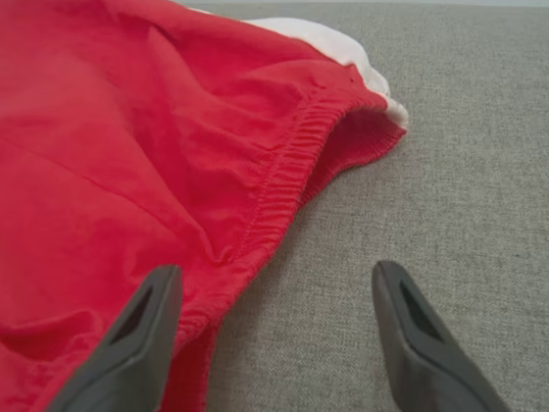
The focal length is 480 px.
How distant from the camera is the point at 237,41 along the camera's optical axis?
0.220 metres

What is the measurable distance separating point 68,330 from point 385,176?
0.126 m

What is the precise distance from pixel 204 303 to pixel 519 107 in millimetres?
172

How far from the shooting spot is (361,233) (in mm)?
174

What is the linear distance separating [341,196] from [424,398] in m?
0.114

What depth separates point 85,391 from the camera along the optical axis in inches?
2.85

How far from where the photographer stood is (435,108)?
0.220 metres

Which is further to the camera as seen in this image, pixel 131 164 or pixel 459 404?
pixel 131 164

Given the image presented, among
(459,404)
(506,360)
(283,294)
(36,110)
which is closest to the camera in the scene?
(459,404)

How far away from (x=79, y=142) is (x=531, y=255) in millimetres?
164

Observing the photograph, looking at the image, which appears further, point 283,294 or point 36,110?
point 36,110

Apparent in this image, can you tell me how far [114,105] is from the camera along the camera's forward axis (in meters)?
0.197

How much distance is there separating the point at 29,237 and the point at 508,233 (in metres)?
0.163

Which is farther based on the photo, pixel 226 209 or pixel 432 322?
pixel 226 209

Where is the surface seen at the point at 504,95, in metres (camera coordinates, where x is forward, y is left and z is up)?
(0.224, -0.108, 0.052)

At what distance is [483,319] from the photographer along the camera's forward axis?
0.147 metres

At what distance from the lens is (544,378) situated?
0.439 feet

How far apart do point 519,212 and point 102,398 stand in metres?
0.156

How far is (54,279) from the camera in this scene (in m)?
0.151

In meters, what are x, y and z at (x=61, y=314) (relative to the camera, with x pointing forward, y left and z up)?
(0.143, 0.063, -0.032)

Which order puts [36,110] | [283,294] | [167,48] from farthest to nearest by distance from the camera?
[167,48] > [36,110] > [283,294]

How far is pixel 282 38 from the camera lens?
8.48 inches

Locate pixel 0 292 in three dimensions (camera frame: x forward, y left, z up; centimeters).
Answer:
(14.8, 8.4, -2.7)
